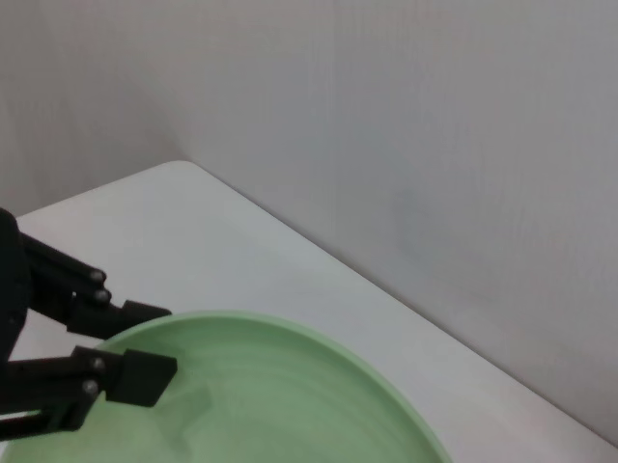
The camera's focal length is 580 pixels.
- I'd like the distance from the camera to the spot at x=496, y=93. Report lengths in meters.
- 0.364 meters
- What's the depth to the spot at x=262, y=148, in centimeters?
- 59.7 centimeters
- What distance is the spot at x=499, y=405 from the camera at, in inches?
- 17.5 inches
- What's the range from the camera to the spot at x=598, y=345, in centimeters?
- 39.9 centimeters
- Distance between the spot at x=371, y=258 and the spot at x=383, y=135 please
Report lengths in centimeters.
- 13.6 centimeters
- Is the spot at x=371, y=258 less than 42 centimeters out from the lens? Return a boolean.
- False
